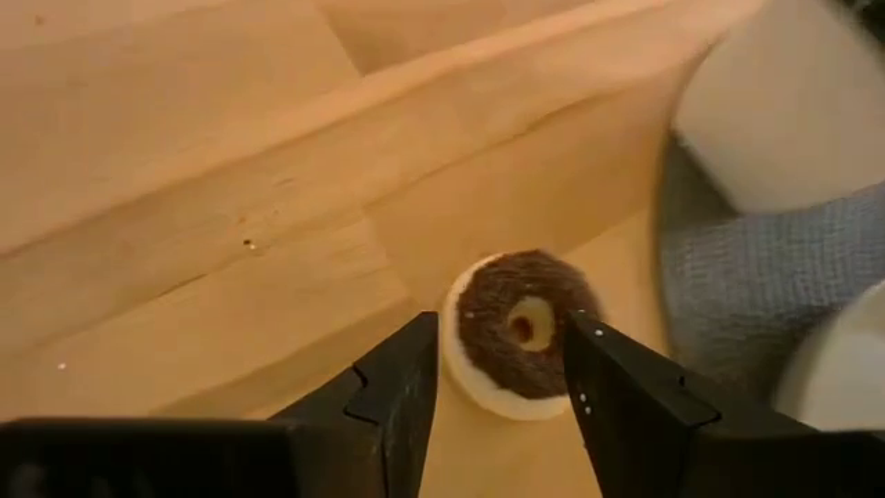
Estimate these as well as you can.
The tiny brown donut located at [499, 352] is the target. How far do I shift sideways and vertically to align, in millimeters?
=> 4 right / 12 down
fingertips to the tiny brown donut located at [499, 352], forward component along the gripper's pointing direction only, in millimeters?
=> 9
